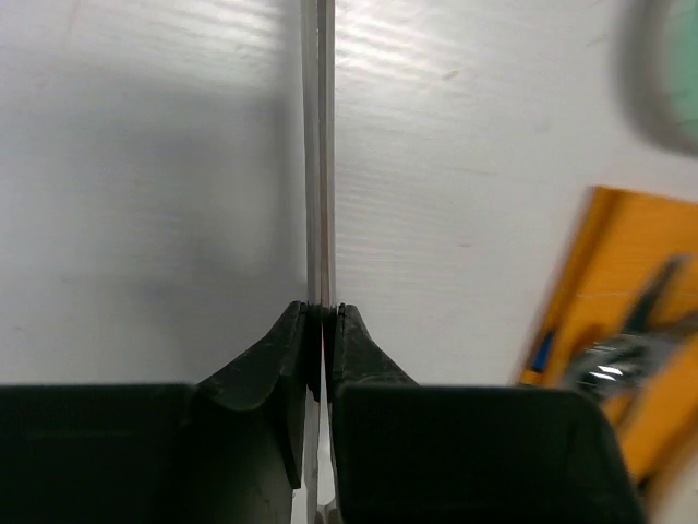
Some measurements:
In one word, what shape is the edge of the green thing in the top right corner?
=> Curved
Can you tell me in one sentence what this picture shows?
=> A dark two-fingered gripper holds a thin, shiny strip upright in the frame above a pale surface, with a blurry orange item and a metallic object off to the right.
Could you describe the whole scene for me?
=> Two black gripper fingers are closed around a long, narrow, silvery object over a whitish surface with some glare and small marks. On the right, out of focus, there is an orange flat-looking item with a shiny metallic and dark object on it. Part of a pale green object shows in the upper right corner.
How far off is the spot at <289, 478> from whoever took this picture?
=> 9.7 cm
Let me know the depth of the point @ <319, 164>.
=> 15.0 cm
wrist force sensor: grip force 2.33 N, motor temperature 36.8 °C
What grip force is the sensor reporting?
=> 2.33 N
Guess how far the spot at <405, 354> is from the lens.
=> 18.9 cm
